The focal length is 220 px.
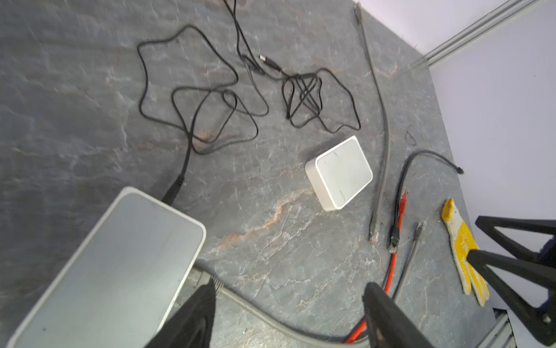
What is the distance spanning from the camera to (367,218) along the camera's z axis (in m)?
0.334

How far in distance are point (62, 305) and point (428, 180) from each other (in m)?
0.587

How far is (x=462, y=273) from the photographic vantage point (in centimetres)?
44.7

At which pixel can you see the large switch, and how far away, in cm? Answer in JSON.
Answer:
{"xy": [106, 277], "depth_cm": 15.1}

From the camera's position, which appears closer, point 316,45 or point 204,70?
point 204,70

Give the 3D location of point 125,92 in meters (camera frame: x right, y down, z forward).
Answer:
(-0.136, -0.068, 0.198)

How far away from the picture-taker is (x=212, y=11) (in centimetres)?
26.8

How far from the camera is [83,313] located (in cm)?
14.2

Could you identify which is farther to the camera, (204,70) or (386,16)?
(386,16)

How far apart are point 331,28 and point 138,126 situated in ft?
1.234

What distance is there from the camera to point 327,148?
321mm

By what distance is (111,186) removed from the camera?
0.178 metres

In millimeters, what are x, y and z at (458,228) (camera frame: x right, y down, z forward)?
(413, 116, 481)

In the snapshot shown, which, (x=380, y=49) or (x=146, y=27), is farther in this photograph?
(x=380, y=49)

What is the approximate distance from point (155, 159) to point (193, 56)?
0.385 ft

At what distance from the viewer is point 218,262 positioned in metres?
0.205

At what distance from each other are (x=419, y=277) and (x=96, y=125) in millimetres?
487

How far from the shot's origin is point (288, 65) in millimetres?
318
